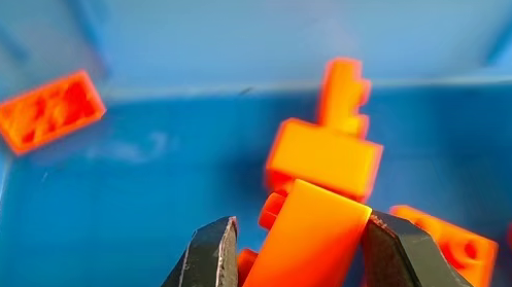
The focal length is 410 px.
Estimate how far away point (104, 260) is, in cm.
12.7
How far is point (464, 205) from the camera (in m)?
0.14
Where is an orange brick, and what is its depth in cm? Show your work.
Position in the image: (294, 279)
Edge pixels: (264, 244), (345, 276)
Apparent span = sqrt((345 - 264)**2 + (276 - 244)**2) = 87 px
Actual span ~ 1.9 cm
Distance from the camera = focal length * actual span / apparent span = 410 * 1.9 / 87 = 9.0 cm
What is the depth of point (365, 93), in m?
0.15
